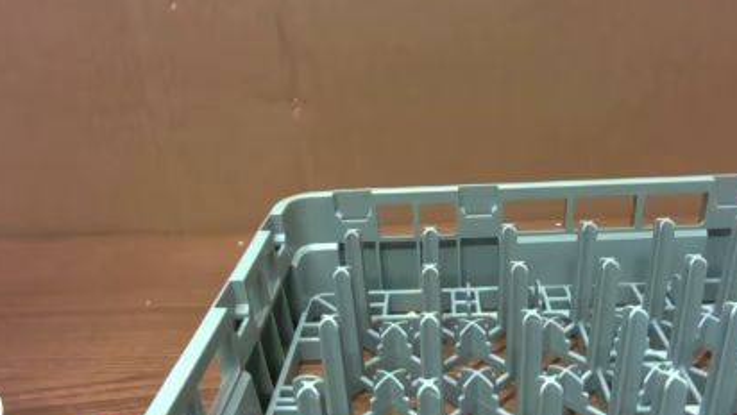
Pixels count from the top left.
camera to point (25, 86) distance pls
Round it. Maybe 24in.
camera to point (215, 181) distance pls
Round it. Maybe 25in.
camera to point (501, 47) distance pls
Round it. Maybe 22in.
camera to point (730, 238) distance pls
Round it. Maybe 15in.
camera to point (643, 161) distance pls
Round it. Maybe 23in.
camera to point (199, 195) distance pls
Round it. Maybe 25in.
